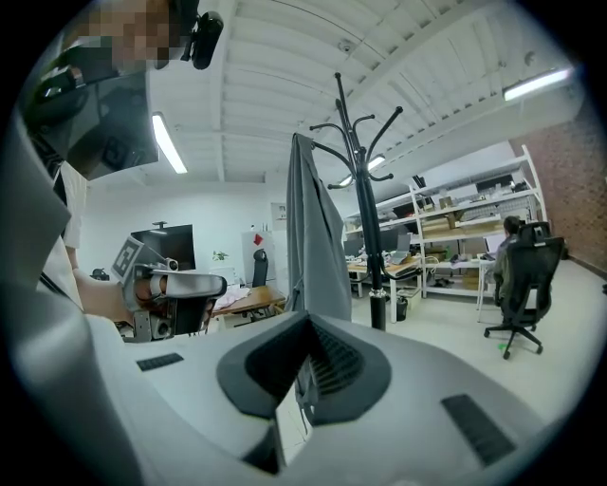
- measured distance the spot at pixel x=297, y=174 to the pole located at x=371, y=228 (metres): 0.27
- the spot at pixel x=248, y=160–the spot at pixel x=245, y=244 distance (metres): 1.62
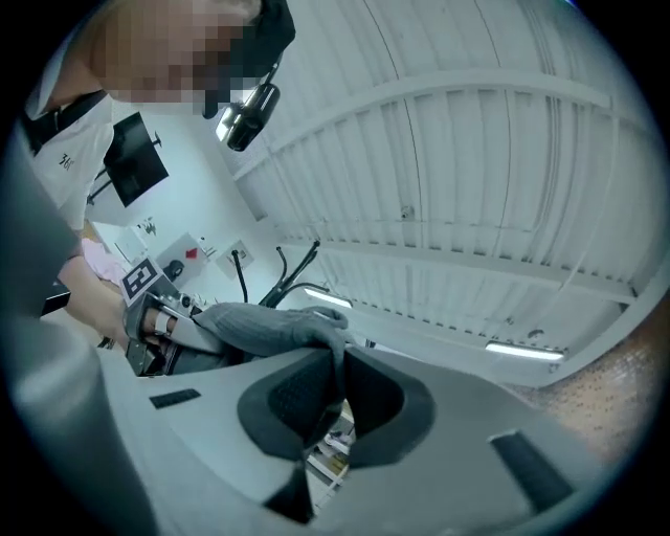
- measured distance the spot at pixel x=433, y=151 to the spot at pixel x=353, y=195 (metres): 0.91
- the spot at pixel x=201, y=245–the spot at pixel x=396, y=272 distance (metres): 2.81
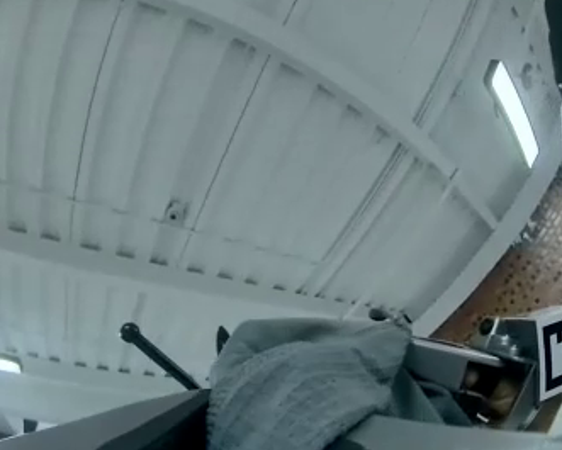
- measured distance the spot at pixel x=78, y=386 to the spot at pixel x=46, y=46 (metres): 2.71
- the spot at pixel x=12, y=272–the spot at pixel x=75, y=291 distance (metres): 0.49
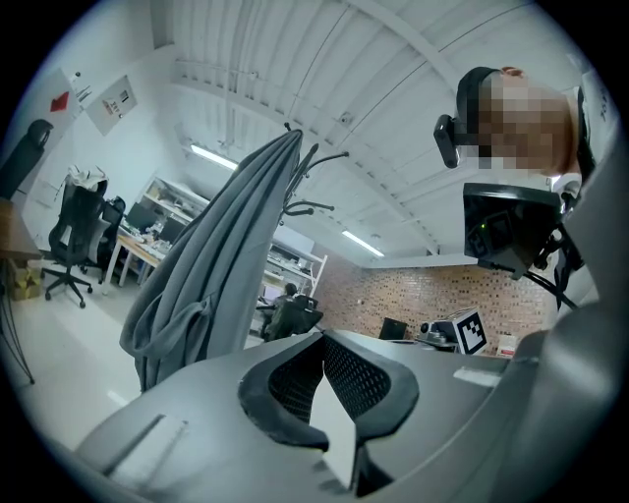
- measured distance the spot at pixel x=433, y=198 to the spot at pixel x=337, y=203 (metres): 1.66
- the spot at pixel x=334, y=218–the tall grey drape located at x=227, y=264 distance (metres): 3.26
